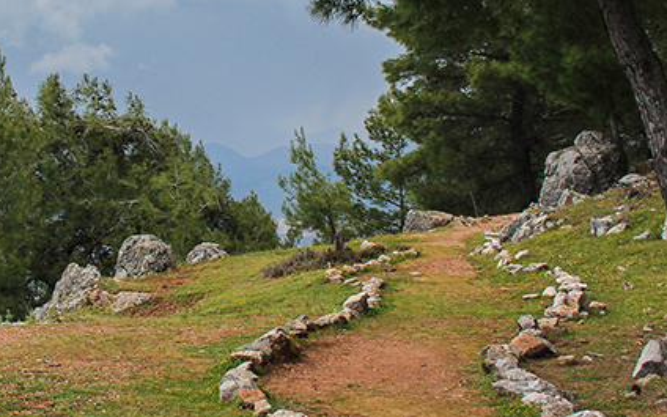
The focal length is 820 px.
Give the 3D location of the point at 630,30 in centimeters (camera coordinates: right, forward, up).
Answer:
(340, 1065, 214)

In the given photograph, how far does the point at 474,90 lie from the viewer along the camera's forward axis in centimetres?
3783

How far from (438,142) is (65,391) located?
29.3 metres

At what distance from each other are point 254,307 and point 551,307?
605 centimetres

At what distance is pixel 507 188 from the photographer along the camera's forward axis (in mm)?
41532

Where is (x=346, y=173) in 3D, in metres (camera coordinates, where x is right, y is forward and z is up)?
(0.51, 42.22, 1.77)

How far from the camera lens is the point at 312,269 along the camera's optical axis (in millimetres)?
22320

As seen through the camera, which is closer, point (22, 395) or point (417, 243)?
point (22, 395)

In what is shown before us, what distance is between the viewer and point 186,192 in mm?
34312

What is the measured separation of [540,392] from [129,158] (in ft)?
97.8

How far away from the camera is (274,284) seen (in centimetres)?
2106

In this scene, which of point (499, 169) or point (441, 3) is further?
point (499, 169)

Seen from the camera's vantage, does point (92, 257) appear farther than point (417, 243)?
Yes

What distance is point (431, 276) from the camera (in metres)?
21.1

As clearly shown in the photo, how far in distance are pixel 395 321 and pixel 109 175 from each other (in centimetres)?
2168

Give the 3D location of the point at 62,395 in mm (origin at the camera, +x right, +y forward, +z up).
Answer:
(-3587, 10674, -2508)

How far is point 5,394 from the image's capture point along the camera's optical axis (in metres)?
10.4

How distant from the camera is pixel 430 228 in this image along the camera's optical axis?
33.2 metres

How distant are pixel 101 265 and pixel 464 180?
1724 centimetres

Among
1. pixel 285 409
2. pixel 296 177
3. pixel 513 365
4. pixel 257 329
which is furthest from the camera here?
pixel 296 177

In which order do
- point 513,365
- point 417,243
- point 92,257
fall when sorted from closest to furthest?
point 513,365, point 417,243, point 92,257

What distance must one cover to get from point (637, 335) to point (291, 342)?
503 cm

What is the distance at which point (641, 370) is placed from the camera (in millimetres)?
11209
